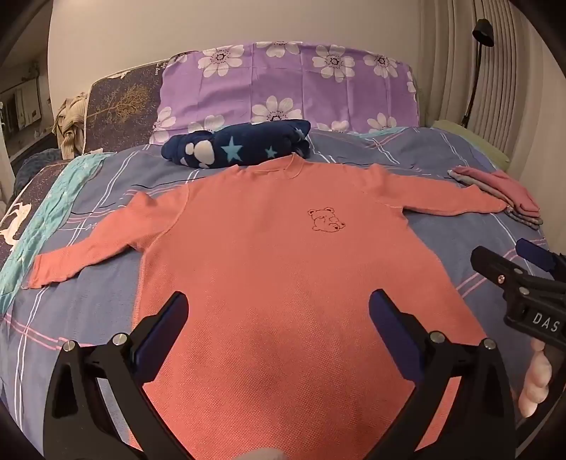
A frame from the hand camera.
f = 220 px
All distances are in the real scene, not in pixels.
The distance from the point at (x=284, y=215) to the point at (x=456, y=298) is 26.8 cm.
From where the picture was taken, the point at (x=284, y=215) is about 32.0 cm away.
The distance from the camera to the point at (x=317, y=99) comes out to 93.3 cm.
Along the camera's viewing axis, the point at (x=333, y=338) is 17.8 cm out.
The segment joining the point at (x=333, y=338) and the point at (x=124, y=102) has a length of 132.5 cm.
Seen from the camera, the point at (x=337, y=109) lies at a depth of 95.4 cm.
A string stretched from the point at (x=337, y=109) to the point at (x=317, y=99) would measure 11.3 cm.
The point at (x=124, y=102) appears at a camera distance of 78.3 cm.
